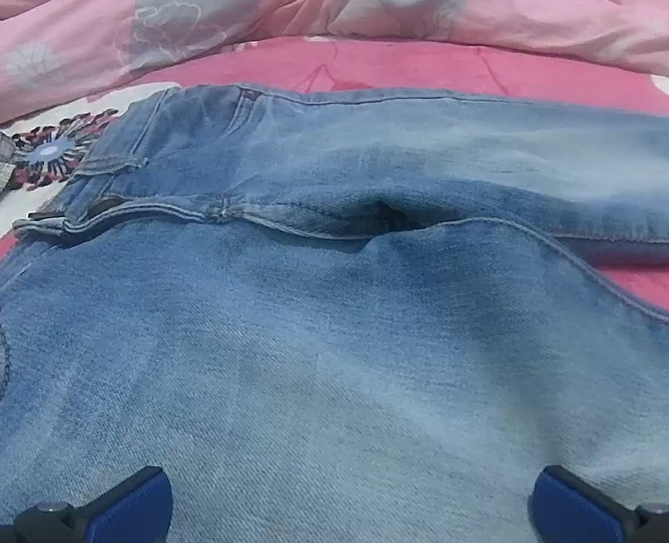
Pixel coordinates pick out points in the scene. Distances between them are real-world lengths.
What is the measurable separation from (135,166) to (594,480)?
276mm

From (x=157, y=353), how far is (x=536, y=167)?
20.4 cm

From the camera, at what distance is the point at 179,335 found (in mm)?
186

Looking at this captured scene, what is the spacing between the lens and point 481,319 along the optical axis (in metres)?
0.176

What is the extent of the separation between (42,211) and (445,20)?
403 millimetres

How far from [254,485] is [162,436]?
0.034m

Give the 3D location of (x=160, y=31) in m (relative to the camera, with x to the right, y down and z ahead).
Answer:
(-0.172, -0.242, 0.505)

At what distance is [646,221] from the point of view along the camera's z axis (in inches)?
8.64

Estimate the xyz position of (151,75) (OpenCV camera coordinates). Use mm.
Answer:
(-178, -196, 507)

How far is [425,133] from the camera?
0.309 metres

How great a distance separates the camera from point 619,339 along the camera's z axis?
16.9 centimetres

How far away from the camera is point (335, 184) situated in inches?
9.20

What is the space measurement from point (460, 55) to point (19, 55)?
1.339 feet

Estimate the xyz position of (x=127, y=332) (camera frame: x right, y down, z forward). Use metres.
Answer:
(-0.073, 0.020, 0.188)

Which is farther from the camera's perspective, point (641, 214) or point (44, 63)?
point (44, 63)

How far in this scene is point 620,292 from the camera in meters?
0.185

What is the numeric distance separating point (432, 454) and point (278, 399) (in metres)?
0.049

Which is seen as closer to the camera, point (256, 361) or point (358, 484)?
point (358, 484)

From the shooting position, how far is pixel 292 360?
17.6 centimetres

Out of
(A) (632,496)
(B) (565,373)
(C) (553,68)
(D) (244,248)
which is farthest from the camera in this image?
(C) (553,68)

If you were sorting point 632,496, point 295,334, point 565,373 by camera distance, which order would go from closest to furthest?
point 632,496 < point 565,373 < point 295,334

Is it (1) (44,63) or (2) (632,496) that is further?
(1) (44,63)

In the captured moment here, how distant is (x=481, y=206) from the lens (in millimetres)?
213
